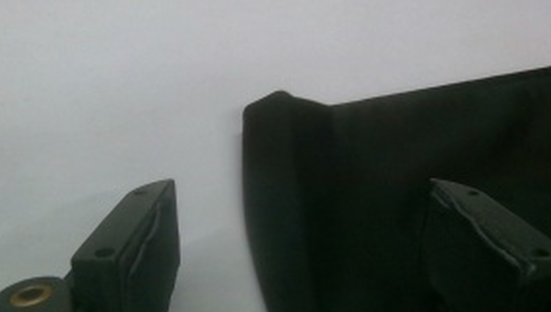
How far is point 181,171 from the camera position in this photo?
134 mm

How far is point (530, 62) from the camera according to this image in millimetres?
222

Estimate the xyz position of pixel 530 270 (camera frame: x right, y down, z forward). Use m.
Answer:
(0.040, 0.018, 0.067)

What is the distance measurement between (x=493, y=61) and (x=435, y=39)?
31 millimetres

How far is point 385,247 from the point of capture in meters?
0.113

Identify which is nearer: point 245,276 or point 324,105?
point 245,276

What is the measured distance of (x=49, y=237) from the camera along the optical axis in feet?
0.364

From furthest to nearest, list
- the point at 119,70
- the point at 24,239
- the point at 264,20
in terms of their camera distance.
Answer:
the point at 264,20 → the point at 119,70 → the point at 24,239

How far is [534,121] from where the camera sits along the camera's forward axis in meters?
0.183

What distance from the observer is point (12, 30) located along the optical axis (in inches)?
6.10

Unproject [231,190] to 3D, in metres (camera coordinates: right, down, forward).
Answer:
(-0.014, 0.011, 0.134)

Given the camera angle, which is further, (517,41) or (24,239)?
(517,41)

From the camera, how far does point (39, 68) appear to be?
0.146 m

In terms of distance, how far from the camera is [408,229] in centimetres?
12.0

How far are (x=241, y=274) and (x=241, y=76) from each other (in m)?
0.082

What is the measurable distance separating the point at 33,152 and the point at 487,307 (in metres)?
0.126

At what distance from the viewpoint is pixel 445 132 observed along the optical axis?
165 millimetres

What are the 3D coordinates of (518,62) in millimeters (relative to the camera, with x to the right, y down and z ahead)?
(123, -47, 220)

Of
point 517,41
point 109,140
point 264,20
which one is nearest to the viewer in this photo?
point 109,140

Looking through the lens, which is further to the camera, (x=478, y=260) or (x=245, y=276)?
(x=245, y=276)

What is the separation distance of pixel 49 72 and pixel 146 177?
0.056 metres

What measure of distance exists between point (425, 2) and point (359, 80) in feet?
0.282

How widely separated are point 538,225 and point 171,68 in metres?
0.142
